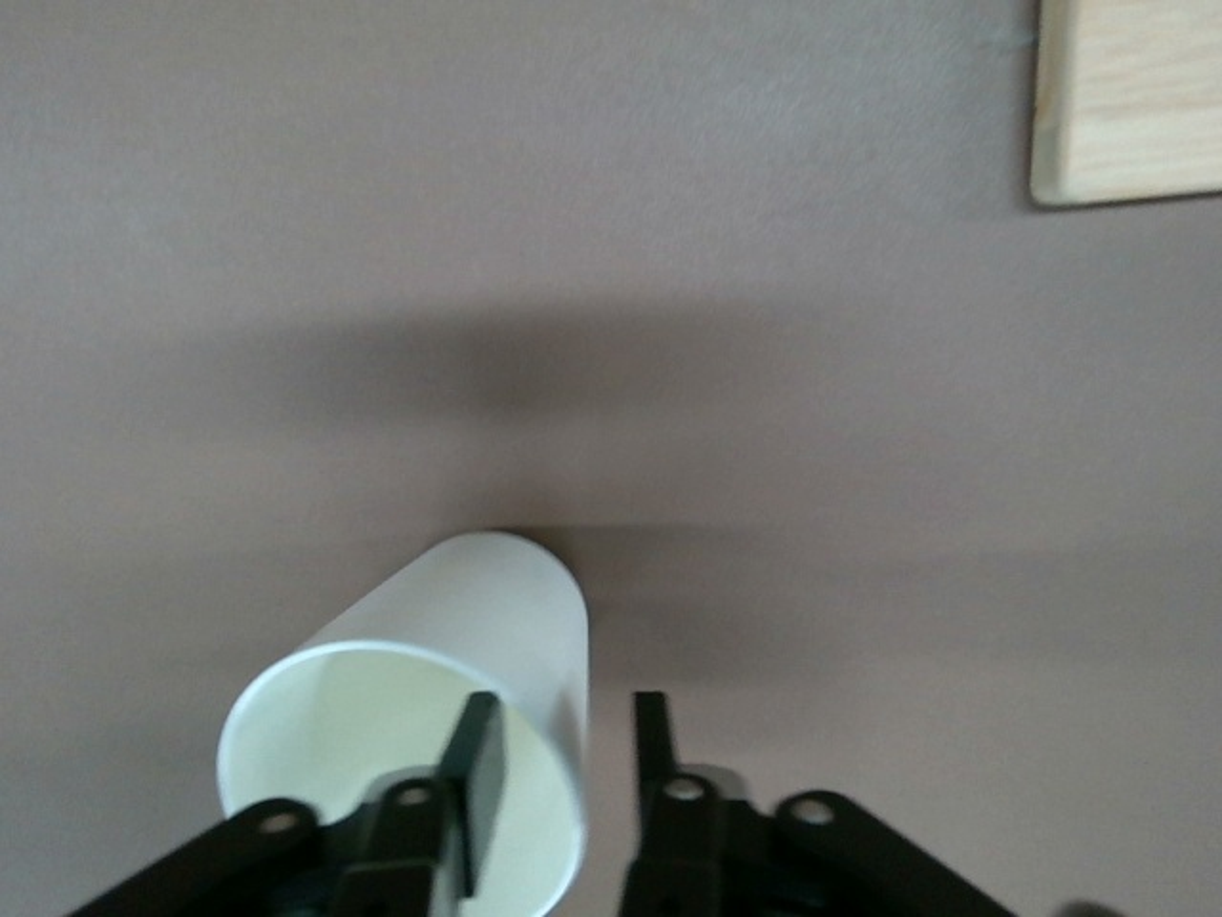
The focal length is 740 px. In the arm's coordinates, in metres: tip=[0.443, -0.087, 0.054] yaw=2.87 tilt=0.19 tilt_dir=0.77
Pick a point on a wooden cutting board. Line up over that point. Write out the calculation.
Wooden cutting board: at (1131, 67)
Where the gripper would land: (566, 730)
Offset right in the image ≈ 0.120 m
Offset up in the image ≈ 0.139 m
Image right, in the arm's axes = (cos(yaw), sin(yaw)) = (cos(2.87), sin(2.87)) = (-0.963, 0.268)
Image up, in the arm's axes = (-sin(yaw), cos(yaw)) = (-0.268, -0.963)
Move = offset right × image right + offset up × image up = 0.120 × (-0.963, 0.268) + 0.139 × (-0.268, -0.963) = (-0.153, -0.102) m
New position = tip + move = (0.443, -0.087) + (-0.153, -0.102) = (0.290, -0.189) m
Length of the move = √((-0.153)² + (-0.102)²) = 0.184 m
Lined up before the move (within 0.02 m)? 0.184 ≥ 0.02, so no
